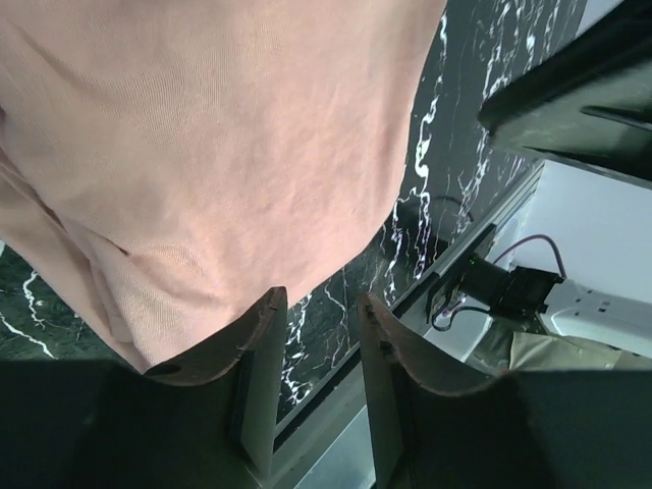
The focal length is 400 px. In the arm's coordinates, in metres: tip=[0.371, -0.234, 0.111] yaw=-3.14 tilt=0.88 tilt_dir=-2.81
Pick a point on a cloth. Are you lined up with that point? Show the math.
Cloth: at (202, 152)
Where the gripper would land if lowered straight down: (209, 229)
Error right in the image ~ -0.001 m
Error up in the image ~ 0.040 m
Image right, in the arm's axes = (cos(yaw), sin(yaw)) = (cos(-3.14), sin(-3.14)) = (-1.000, -0.002)
Image up, in the arm's axes = (-sin(yaw), cos(yaw)) = (0.002, -1.000)
Move = error right * image right + error up * image up = -0.001 * (-1.000, -0.002) + 0.040 * (0.002, -1.000) = (0.001, -0.040) m
New position = tip + move = (0.371, -0.234) + (0.001, -0.040) = (0.372, -0.274) m
Distance to move = sqrt(0.001**2 + (-0.040)**2) = 0.040 m
Lined up (within 0.02 m)? 0.040 >= 0.02, so no
